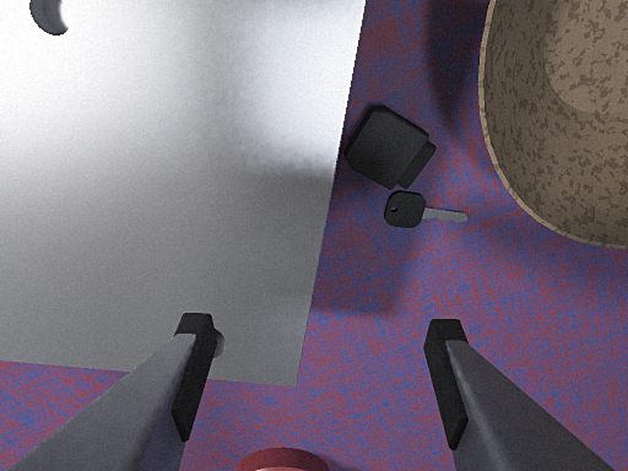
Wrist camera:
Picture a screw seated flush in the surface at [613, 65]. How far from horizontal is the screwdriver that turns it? 90°
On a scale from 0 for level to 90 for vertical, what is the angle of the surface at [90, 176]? 0°
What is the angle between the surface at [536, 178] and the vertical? 41°
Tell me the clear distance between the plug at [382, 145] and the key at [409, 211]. 5 mm
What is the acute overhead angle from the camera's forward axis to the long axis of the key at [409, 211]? 80°
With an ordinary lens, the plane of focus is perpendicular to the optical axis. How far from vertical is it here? 60°
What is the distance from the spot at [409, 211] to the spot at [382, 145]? 48 mm
